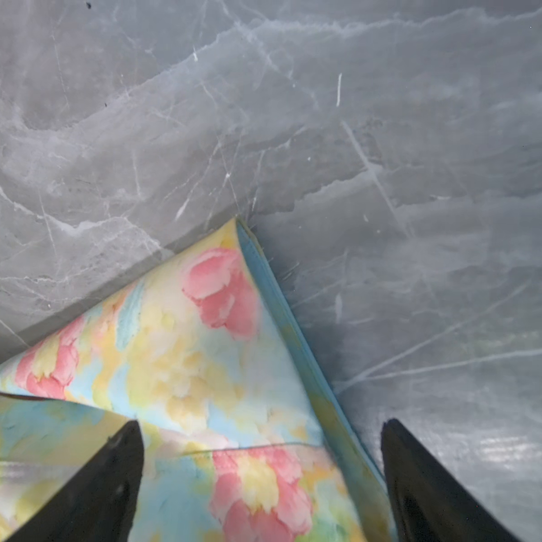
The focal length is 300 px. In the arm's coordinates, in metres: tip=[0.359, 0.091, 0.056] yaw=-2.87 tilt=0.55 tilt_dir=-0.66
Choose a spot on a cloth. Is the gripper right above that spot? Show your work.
Cloth: pixel (189, 356)
Spot straight below the gripper: (274, 409)
Gap right in the image ≈ -0.035 m
Gap up in the image ≈ 0.015 m
Image right, in the arm's axes = (cos(yaw), sin(yaw)) = (cos(-2.87), sin(-2.87)) = (-0.963, -0.268)
Image up, in the arm's axes = (-sin(yaw), cos(yaw)) = (0.268, -0.963)
Move = gap right · image right + gap up · image up = -0.035 · (-0.963, -0.268) + 0.015 · (0.268, -0.963) = (0.038, -0.005) m
Goal = tip + move = (0.359, 0.091) + (0.038, -0.005) = (0.397, 0.086) m
Distance to move = √(0.038² + (-0.005)²) = 0.038 m
Lined up (within 0.02 m)? 0.038 ≥ 0.02, so no
